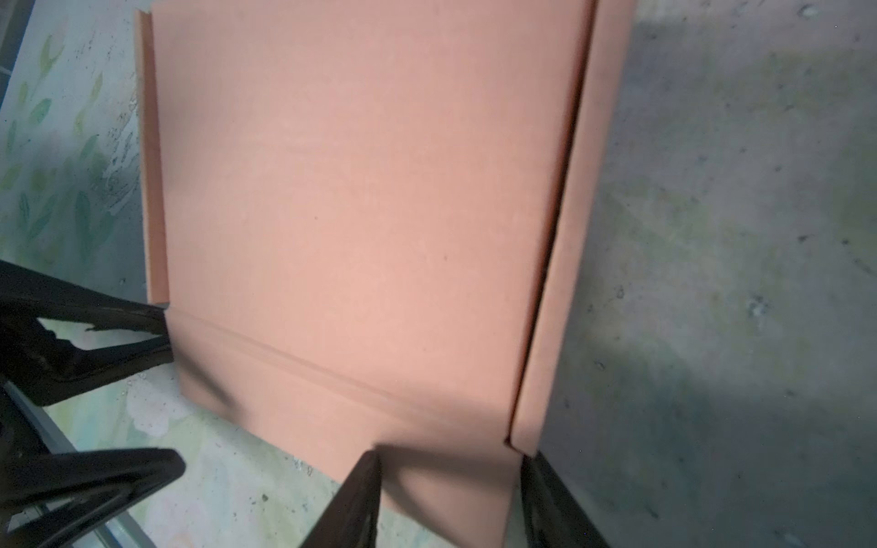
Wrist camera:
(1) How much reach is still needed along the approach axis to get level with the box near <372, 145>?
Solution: Close to 0.025 m.
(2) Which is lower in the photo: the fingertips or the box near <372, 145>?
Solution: In the photo, the fingertips appear lower than the box near <372, 145>.
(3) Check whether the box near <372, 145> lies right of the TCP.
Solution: No.
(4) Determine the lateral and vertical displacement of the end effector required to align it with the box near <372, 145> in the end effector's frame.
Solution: Shift 0.018 m to the left and 0.082 m up.
